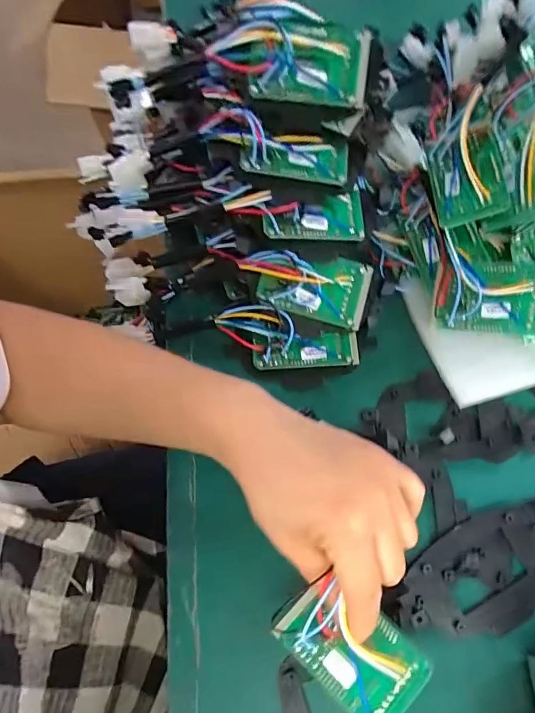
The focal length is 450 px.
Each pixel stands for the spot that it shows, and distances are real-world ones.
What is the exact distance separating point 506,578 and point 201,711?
21.3cm

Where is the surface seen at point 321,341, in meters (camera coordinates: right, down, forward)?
(0.045, -0.007, 0.352)

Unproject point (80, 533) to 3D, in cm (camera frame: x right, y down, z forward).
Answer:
(-13.3, 13.1, 32.3)

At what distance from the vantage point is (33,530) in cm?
28.8

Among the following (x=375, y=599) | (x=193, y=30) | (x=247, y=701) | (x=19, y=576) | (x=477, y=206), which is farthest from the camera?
(x=193, y=30)

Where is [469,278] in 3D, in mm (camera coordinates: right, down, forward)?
(155, -55, 338)

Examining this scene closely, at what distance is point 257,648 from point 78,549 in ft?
0.495

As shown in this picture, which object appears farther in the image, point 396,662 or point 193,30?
point 193,30

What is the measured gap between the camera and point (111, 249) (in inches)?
15.70

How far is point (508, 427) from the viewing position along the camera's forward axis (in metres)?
0.305

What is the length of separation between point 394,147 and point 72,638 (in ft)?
1.440

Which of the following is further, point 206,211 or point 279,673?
point 206,211

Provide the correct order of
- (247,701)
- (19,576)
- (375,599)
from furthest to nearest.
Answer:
(19,576), (247,701), (375,599)

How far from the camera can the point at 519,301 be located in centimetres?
31.8

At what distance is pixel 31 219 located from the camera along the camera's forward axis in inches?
38.57

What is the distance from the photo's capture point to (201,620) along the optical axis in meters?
0.270

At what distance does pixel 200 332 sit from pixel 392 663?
265 mm

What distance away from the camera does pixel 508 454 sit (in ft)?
0.990

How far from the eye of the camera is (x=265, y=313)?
35.6cm

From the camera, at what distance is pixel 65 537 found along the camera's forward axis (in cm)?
31.3

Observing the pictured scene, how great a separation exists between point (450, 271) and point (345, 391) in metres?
0.123

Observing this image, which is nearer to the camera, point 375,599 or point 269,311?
point 375,599

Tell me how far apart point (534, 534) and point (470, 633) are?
0.268 feet
